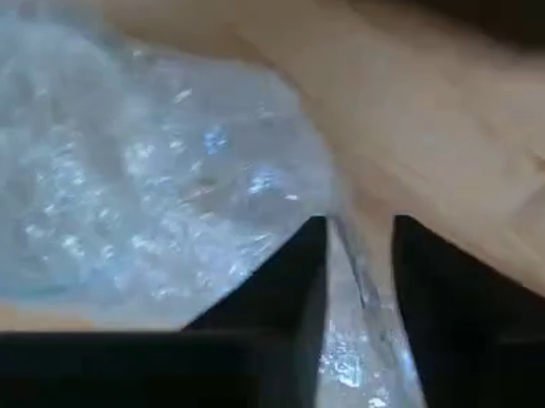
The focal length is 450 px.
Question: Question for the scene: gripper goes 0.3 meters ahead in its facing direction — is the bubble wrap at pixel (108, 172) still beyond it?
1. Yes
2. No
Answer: 2. No

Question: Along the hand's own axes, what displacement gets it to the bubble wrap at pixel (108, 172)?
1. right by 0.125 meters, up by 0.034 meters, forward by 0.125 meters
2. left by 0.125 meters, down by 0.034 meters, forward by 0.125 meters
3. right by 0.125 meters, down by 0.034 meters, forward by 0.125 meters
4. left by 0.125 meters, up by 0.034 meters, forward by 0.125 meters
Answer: 2. left by 0.125 meters, down by 0.034 meters, forward by 0.125 meters

